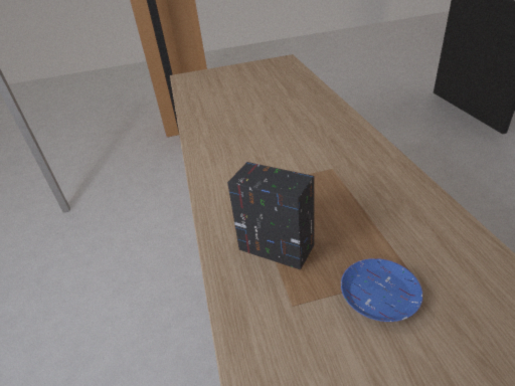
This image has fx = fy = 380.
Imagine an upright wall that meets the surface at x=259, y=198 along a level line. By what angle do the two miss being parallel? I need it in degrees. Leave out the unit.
0

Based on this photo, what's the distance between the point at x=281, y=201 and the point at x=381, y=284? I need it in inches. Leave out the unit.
10

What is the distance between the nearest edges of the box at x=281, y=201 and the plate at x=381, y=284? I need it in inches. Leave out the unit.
3

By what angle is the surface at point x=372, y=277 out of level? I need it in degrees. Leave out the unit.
0

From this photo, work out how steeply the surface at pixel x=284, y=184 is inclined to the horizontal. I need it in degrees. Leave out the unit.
0

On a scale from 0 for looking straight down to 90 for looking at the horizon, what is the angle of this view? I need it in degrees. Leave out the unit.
53

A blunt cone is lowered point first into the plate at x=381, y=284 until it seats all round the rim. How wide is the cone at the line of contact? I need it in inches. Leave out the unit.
5

